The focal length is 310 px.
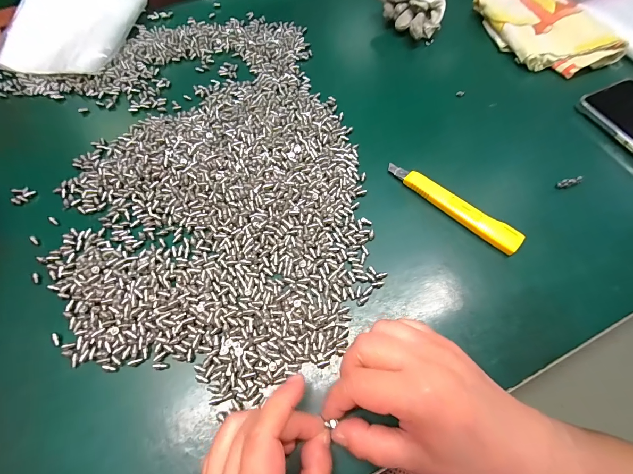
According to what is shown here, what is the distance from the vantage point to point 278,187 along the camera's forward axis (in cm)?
29.0

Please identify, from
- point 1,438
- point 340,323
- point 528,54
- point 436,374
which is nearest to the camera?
point 436,374

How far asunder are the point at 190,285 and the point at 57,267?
123mm

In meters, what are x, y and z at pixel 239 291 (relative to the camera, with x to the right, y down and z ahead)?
(-0.064, 0.046, 0.260)

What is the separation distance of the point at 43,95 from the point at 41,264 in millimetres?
237

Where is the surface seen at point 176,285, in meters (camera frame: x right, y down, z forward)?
(-0.116, 0.040, 0.261)

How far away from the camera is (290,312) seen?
24.8cm

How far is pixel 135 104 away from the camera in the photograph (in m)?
0.36

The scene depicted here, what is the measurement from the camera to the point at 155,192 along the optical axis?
11.84 inches

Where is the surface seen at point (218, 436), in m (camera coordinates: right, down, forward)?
(-0.058, 0.118, 0.185)

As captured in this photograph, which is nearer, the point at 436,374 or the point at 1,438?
the point at 436,374

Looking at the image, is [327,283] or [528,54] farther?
[528,54]

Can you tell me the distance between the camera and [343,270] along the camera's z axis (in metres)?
0.27

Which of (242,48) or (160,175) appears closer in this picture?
(160,175)

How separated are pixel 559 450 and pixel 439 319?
0.331 ft

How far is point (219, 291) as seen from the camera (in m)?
0.26

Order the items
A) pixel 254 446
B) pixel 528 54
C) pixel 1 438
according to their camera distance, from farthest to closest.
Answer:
pixel 528 54 > pixel 1 438 > pixel 254 446

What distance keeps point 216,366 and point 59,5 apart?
1.579 ft

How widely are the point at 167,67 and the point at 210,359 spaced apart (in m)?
0.37

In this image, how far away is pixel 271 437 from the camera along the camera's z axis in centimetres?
16.4

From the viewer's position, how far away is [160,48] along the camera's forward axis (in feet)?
1.33

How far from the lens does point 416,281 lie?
0.26m

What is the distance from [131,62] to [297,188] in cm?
29.5
